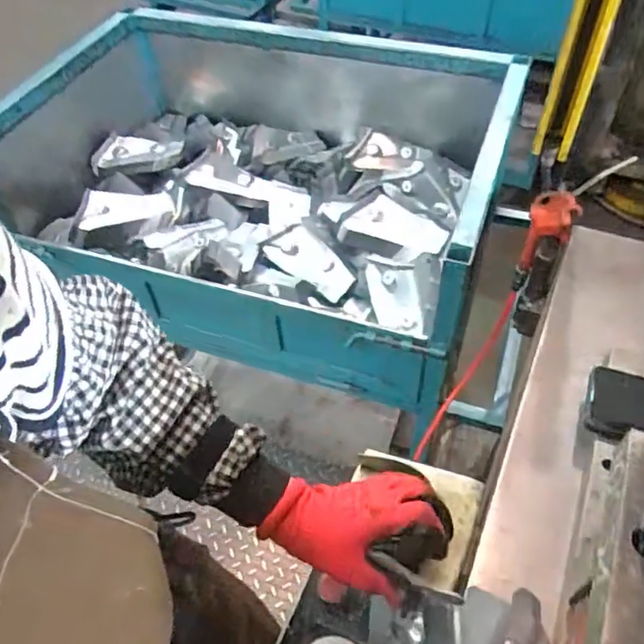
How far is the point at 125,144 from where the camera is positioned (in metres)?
1.353

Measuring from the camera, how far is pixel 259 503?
0.475 metres

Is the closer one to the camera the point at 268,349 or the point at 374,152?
the point at 268,349

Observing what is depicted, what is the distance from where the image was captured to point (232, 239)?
123.5 cm

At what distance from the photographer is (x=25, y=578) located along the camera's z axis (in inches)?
8.56

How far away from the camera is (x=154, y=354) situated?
1.458ft

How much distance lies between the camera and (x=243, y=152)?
4.852 ft

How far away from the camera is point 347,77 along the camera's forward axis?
4.291 feet

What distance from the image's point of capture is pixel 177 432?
17.08 inches

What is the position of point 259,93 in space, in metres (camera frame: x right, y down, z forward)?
(-0.154, -0.560, 1.417)

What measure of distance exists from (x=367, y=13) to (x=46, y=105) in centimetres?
136.7

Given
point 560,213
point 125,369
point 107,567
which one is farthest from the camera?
point 560,213

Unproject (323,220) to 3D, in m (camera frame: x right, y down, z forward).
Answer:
(0.004, -0.215, 1.221)

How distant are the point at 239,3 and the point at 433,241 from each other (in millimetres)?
1692

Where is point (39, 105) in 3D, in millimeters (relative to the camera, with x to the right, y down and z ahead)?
(-663, -508, 1359)

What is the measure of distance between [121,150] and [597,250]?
106.3 cm

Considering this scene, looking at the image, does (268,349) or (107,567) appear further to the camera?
(268,349)

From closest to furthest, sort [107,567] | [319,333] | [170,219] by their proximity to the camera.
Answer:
1. [107,567]
2. [319,333]
3. [170,219]

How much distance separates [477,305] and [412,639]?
2032 millimetres

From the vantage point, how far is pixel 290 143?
1410 mm

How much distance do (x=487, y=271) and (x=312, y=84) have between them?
1.248 m

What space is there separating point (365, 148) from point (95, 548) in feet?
3.986

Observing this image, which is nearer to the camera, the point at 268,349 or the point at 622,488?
the point at 622,488
